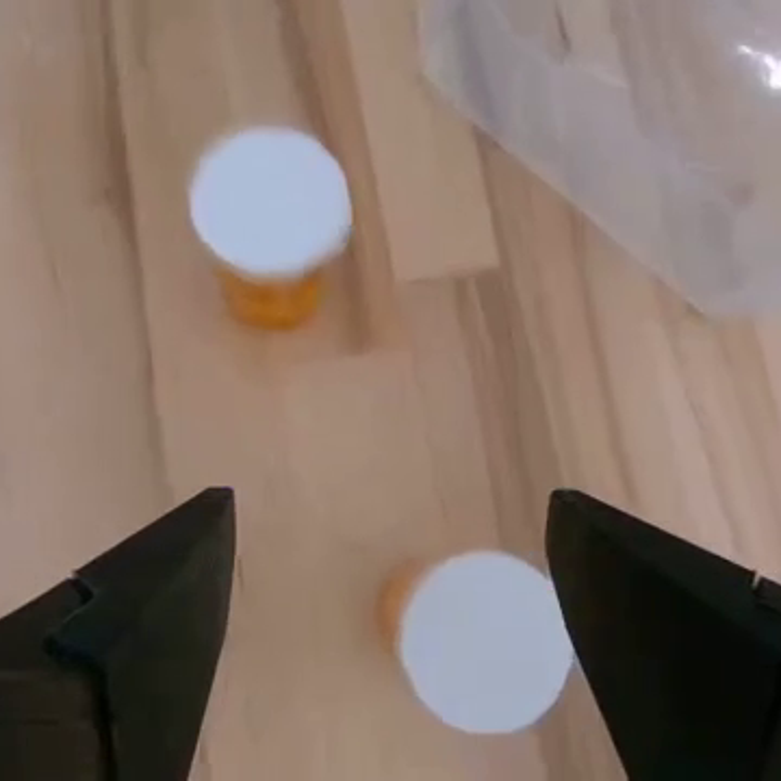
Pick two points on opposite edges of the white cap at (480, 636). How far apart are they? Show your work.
Physical size ≈ 4.4 cm
Endpoints: (456, 559), (511, 733)
Size in pixels = √((511 − 456)² + (733 − 559)²) = 182 px
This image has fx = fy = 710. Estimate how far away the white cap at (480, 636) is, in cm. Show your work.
Distance = focal length × physical size / size in pixels = 710 × 4.4 / 182 = 17.2 cm
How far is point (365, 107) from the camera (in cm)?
28.0
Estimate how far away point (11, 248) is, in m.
0.258
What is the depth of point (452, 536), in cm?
24.8
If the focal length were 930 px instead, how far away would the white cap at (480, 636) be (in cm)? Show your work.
Distance = focal length × physical size / size in pixels = 930 × 4.4 / 182 = 22.5 cm
